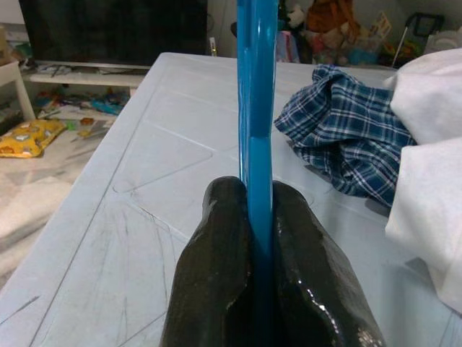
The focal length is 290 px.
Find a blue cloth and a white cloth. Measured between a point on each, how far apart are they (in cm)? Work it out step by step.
Blue cloth: at (341, 124), depth ≈ 24.7 cm
White cloth: at (427, 84), depth ≈ 22.6 cm
Offset across the image ≈ 6.6 cm
Depth offset = 24.7 − 22.6 = 2.1 cm
Total distance = √(offset across the image² + depth offset²) = √(6.6² + 2.1²) = 6.9 cm
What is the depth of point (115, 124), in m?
0.363
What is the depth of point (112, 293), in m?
0.168
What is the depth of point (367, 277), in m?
0.191
